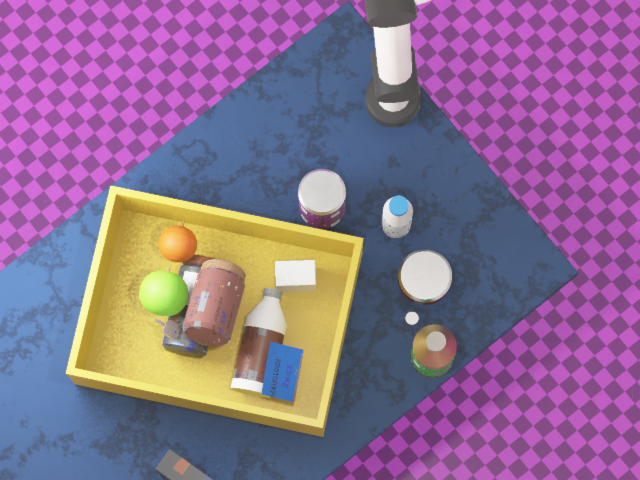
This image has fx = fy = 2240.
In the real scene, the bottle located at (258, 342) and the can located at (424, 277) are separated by 0.28m, point to point.
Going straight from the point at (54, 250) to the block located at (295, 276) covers 0.40m.
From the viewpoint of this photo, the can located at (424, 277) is 3.52m away.
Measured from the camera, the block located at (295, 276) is 3.49m away.
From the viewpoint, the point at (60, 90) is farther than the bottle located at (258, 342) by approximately 0.87m.
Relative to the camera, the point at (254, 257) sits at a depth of 3.56m.
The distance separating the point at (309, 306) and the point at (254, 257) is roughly 0.12m.
